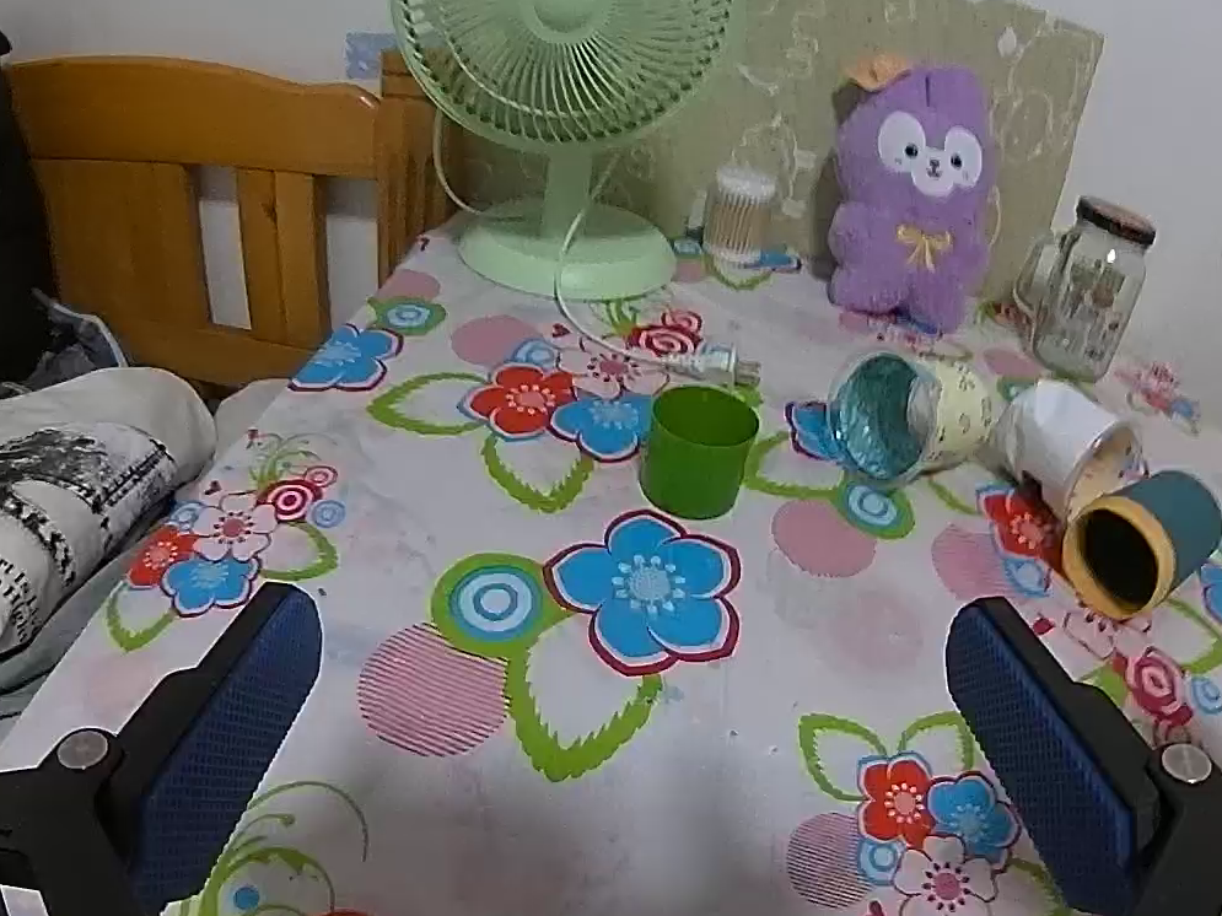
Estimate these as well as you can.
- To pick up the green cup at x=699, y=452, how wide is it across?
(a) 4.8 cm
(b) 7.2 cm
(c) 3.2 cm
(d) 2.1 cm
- (a)
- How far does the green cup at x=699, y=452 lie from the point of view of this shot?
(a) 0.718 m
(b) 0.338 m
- (b)
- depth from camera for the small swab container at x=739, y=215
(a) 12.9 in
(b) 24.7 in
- (b)
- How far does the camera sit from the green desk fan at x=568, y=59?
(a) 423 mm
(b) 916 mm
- (a)
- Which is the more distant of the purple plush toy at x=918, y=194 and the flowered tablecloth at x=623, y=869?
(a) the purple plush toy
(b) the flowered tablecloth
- (a)
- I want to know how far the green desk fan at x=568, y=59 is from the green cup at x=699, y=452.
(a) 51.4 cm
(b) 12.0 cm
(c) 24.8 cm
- (c)
